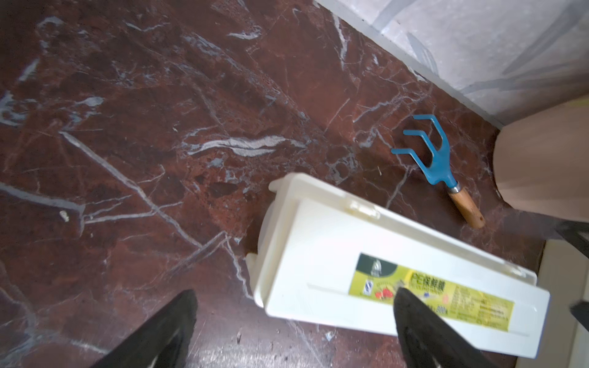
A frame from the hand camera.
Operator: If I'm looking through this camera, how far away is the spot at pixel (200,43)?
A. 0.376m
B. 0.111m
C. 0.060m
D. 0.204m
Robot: D
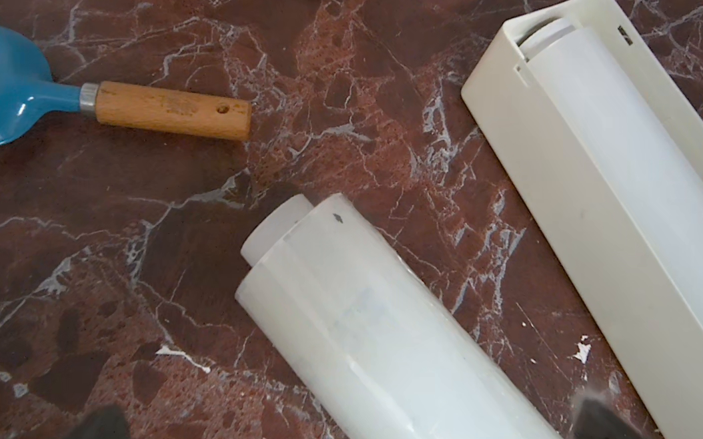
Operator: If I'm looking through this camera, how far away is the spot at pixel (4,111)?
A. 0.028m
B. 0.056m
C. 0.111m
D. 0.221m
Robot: D
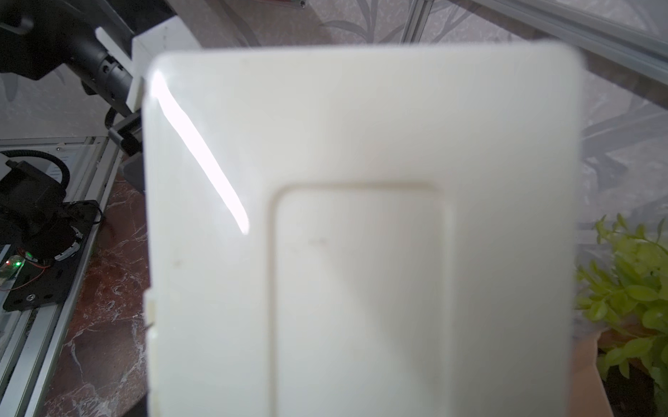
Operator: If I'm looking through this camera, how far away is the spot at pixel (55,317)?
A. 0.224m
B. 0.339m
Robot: B
